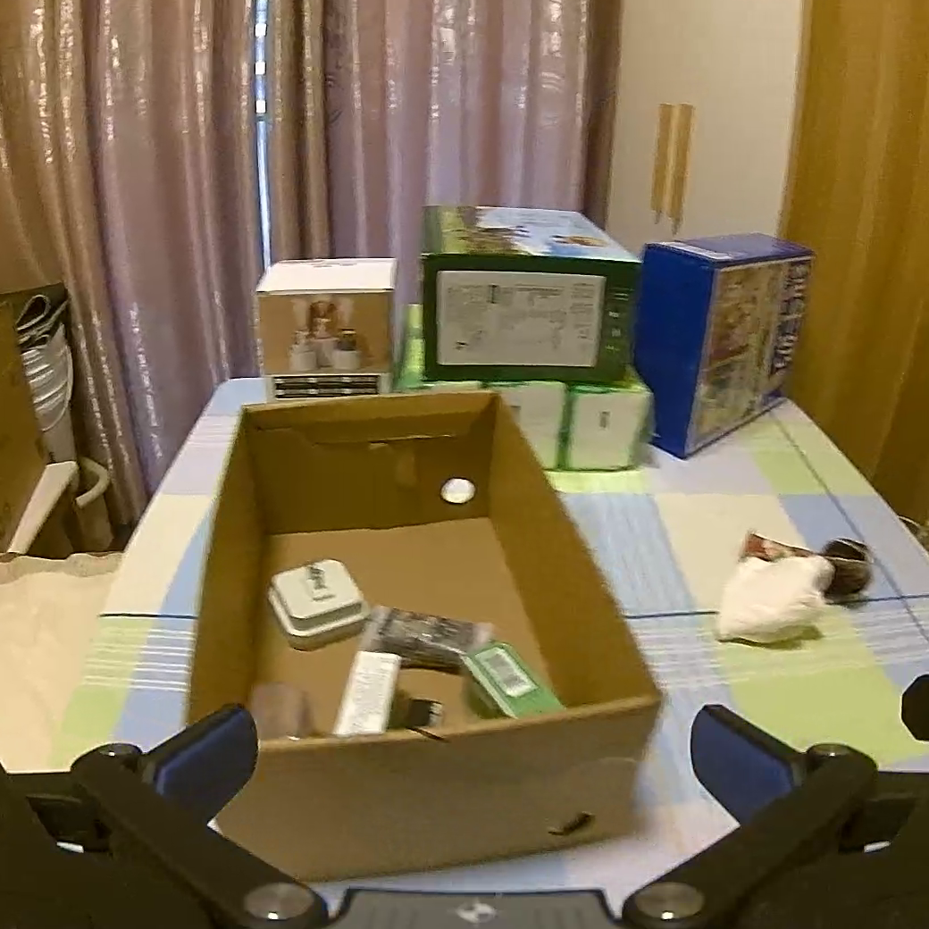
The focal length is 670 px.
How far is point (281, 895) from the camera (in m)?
0.061
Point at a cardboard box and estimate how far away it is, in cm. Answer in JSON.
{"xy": [530, 293], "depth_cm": 57.6}
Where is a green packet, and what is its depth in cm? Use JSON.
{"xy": [505, 689], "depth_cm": 38.0}
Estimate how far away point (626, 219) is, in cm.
131.9
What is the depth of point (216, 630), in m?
0.353
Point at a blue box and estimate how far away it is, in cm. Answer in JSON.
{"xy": [718, 305], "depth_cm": 61.9}
